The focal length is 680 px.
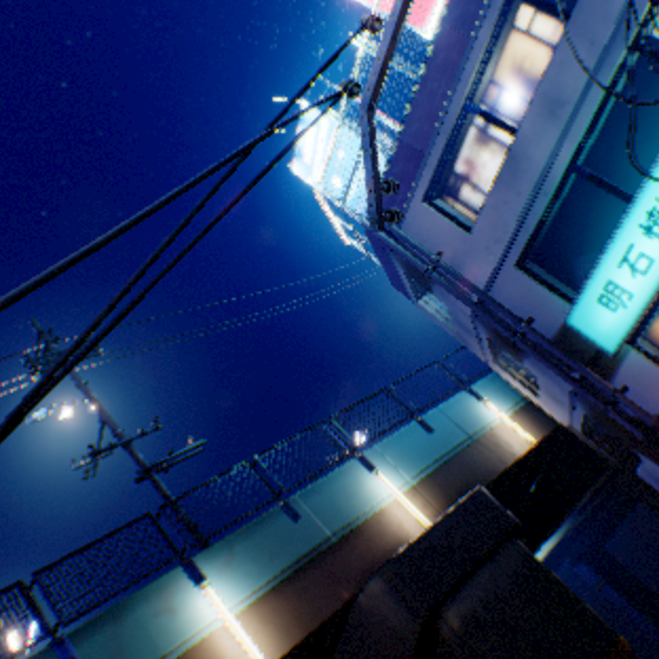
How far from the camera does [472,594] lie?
1455 centimetres

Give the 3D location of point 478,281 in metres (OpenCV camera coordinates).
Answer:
(3.71, -1.24, 16.51)

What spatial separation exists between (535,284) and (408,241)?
3.48 meters

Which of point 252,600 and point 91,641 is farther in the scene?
point 252,600

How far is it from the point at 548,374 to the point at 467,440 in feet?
13.4

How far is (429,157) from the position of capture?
54.0 feet

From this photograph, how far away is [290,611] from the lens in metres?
14.0

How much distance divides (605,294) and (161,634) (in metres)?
10.9

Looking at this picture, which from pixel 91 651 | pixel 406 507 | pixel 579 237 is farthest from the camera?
pixel 406 507

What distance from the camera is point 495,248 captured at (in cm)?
1589

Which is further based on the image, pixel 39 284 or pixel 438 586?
pixel 438 586

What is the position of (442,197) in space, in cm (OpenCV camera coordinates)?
(299, -351, 1727)

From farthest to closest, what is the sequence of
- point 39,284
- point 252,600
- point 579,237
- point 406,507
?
point 406,507
point 579,237
point 252,600
point 39,284

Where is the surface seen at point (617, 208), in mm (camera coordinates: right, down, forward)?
(6318, -2687, 14205)

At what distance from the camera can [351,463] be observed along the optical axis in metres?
17.3

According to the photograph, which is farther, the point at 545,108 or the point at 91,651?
the point at 545,108

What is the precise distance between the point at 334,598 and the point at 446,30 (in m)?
12.7

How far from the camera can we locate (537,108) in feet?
46.3

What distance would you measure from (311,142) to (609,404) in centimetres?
1201

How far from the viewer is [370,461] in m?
17.5

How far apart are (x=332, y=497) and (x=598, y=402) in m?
6.43

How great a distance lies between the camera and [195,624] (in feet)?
43.7

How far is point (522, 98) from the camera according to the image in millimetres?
14928
